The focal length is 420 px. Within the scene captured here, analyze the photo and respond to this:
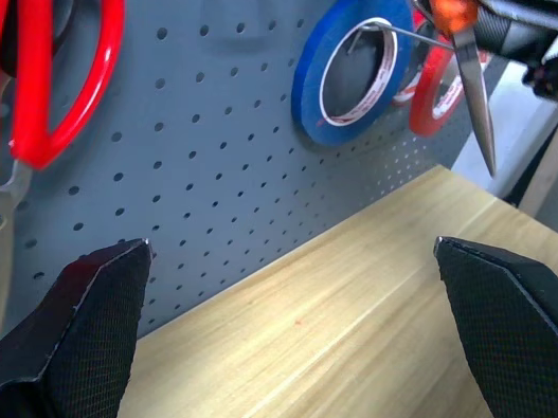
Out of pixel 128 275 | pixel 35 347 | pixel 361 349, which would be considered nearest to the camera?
pixel 35 347

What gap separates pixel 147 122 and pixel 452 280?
0.169m

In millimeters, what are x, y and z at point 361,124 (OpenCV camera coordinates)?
(70, -72, 360)

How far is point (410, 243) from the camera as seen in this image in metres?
0.491

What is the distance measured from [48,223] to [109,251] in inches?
5.61

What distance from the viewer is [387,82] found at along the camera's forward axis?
0.342m

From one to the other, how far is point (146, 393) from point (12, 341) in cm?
26.6

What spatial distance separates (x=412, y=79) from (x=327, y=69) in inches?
5.49

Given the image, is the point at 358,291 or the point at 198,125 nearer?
the point at 198,125

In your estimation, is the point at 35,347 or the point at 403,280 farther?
the point at 403,280

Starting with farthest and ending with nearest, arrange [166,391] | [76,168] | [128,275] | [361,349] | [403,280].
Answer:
1. [403,280]
2. [361,349]
3. [166,391]
4. [76,168]
5. [128,275]

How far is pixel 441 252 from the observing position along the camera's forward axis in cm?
10.8

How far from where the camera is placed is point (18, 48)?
112mm

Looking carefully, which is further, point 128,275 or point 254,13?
point 254,13

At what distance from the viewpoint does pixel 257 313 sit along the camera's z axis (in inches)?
14.53

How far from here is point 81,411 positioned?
63mm

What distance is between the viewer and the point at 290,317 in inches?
14.70

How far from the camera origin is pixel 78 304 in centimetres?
6.5

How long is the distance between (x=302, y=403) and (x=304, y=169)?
7.42 inches

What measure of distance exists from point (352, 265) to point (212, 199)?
0.206 meters

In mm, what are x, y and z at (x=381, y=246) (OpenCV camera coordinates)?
(115, 42, 477)

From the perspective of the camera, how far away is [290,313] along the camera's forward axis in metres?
0.377

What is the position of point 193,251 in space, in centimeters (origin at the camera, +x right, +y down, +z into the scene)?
(-6.5, 3.2, 31.3)
